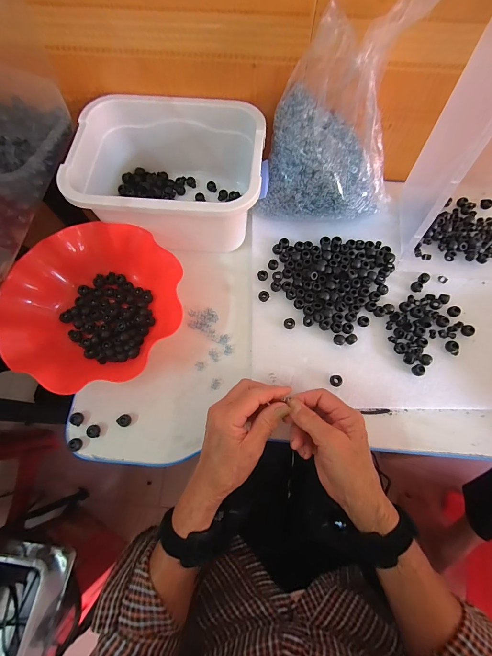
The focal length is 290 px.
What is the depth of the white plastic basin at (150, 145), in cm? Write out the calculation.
Endpoints: (56, 176), (261, 176)
Physical span ≈ 30.3 cm
Apparent span = 261 - 56 = 205 px
Distance = focal length * physical span / apparent span = 290 * 30.3 / 205 = 42.9 cm
